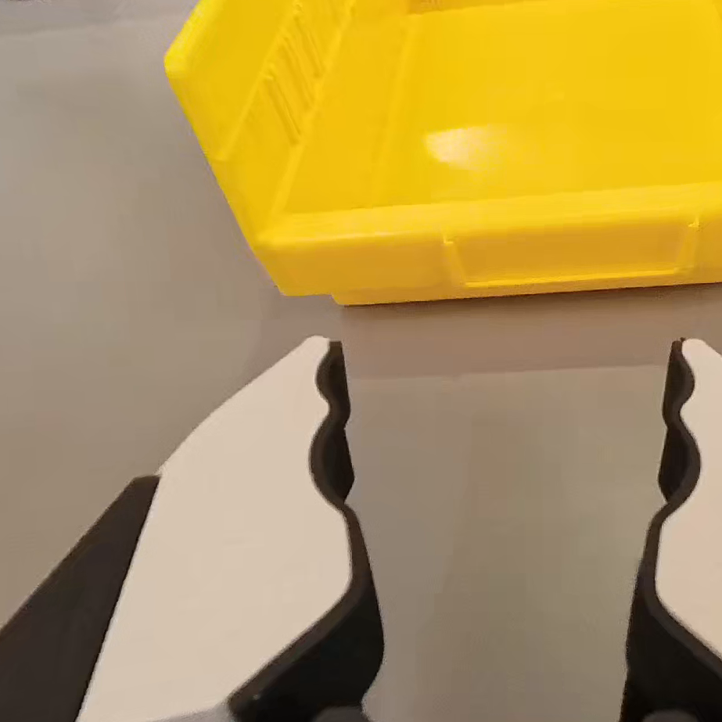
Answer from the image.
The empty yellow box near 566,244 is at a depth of 19.0 cm.
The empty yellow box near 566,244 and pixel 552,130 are 13.3 cm apart.
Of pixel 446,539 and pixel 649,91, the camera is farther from pixel 649,91.
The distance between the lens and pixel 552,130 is 29.6 cm.
